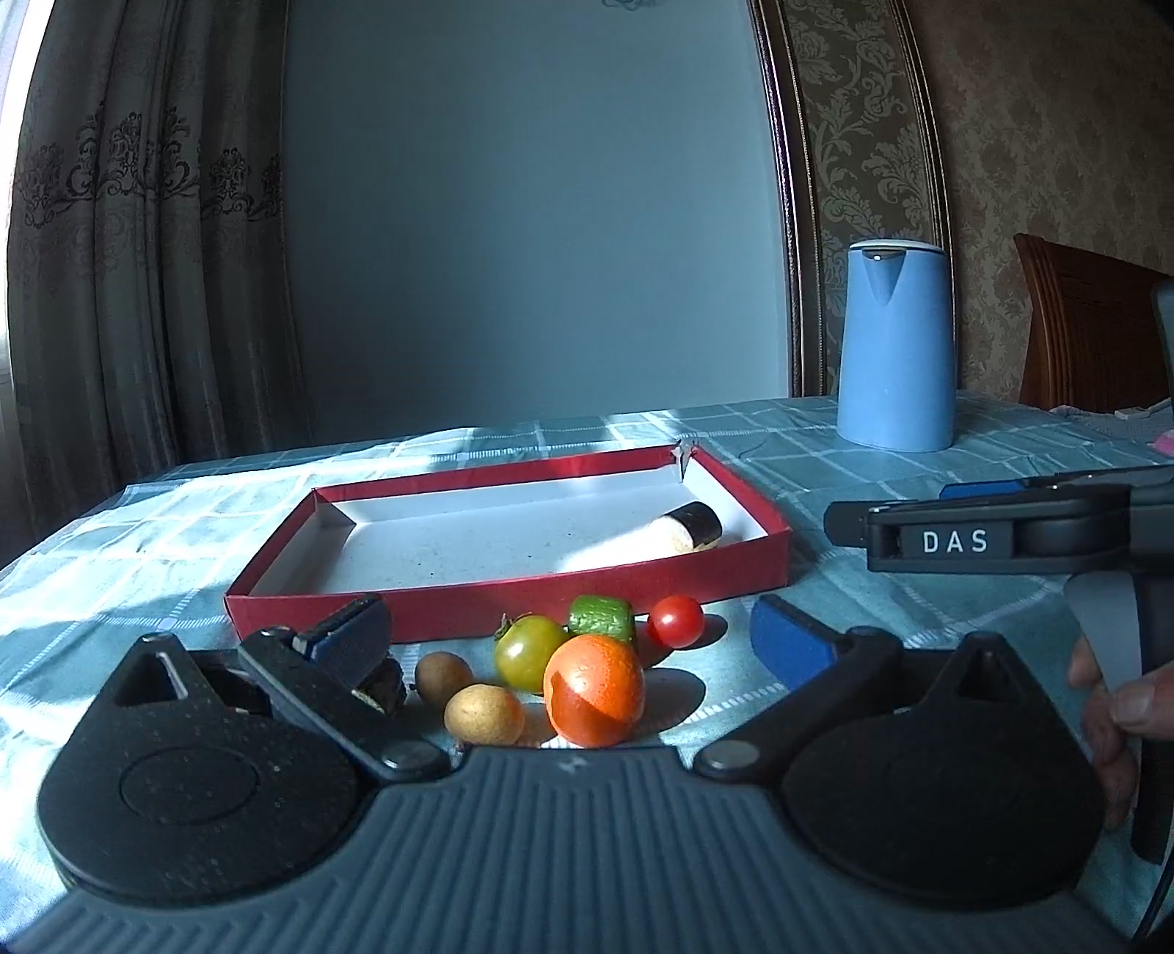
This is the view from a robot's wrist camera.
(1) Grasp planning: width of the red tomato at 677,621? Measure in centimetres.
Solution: About 2.7 centimetres.
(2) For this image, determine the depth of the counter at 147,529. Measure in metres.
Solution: About 0.432 metres.
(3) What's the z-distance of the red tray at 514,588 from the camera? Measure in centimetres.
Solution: About 25.9 centimetres.
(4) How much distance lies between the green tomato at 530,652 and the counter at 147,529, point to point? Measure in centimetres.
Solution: About 46.8 centimetres.
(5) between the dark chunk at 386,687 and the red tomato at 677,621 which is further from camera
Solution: The red tomato.
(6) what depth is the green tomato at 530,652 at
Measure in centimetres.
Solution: About 21.7 centimetres.
